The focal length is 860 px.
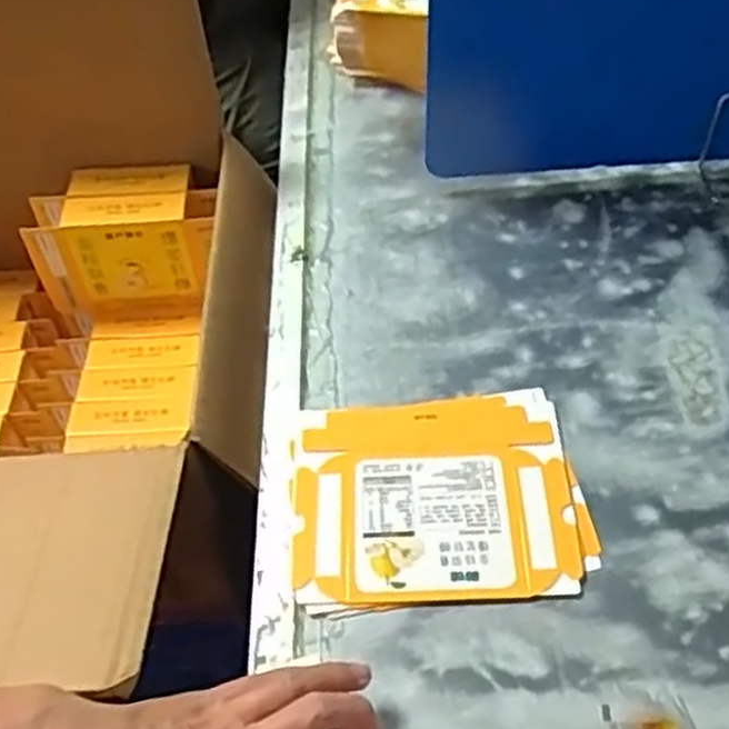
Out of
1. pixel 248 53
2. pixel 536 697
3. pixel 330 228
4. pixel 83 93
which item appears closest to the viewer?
pixel 536 697

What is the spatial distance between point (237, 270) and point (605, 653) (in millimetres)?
472

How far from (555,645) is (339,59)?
1.987 feet

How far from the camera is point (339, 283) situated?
67.8cm

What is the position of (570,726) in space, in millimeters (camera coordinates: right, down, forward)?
(108, 190, 447)

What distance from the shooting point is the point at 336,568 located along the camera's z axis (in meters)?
0.507

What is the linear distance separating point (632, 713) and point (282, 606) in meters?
0.200

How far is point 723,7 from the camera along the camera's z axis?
0.643 m

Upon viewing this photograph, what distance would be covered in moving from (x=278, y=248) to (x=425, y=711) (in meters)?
0.388

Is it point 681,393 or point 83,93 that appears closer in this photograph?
point 681,393

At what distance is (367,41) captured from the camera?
0.820 m

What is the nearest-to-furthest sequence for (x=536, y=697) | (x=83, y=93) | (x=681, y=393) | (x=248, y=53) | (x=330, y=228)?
(x=536, y=697) → (x=681, y=393) → (x=330, y=228) → (x=83, y=93) → (x=248, y=53)

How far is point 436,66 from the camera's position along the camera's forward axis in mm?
618

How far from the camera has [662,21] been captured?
0.633 meters

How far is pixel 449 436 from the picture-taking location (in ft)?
1.856

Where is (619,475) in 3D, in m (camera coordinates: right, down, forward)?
(0.163, 0.071, 0.547)

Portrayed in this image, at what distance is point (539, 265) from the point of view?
0.673 metres

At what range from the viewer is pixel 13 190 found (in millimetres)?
875

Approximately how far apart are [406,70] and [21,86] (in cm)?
35.3

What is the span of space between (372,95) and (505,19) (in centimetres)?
26.6

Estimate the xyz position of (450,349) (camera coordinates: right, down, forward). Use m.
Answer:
(0.063, -0.011, 0.625)

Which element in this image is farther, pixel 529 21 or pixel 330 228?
pixel 330 228

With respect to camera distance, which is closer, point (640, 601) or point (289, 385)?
point (640, 601)
